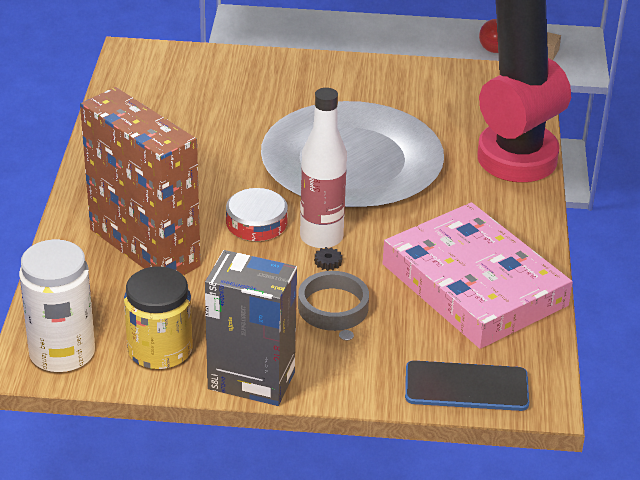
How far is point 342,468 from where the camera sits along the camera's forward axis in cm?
296.2

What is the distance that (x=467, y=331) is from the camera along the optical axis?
6.519ft

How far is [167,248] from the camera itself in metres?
2.024

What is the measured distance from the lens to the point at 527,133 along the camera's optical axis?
7.333 feet

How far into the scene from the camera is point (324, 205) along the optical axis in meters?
2.085

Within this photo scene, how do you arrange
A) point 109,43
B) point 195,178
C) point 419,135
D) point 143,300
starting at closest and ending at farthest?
point 143,300 < point 195,178 < point 419,135 < point 109,43

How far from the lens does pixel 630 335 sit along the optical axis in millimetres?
3284

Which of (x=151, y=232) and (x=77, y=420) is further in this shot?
(x=77, y=420)

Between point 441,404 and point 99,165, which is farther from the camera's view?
point 99,165

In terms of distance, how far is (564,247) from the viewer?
84.48 inches

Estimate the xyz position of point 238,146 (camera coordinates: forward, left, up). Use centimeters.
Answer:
(231.6, 12.1, 13.9)

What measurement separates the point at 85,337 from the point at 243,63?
735 millimetres

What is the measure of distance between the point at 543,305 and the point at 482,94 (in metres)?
0.369

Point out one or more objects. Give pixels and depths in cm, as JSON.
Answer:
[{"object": "jar", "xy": [158, 317], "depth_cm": 187.5}]

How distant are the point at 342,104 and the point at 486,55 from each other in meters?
1.196

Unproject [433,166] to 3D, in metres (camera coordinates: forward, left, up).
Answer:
(2.266, -0.165, 0.107)

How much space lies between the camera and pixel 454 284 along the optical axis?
2009 millimetres

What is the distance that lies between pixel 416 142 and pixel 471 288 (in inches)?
14.94
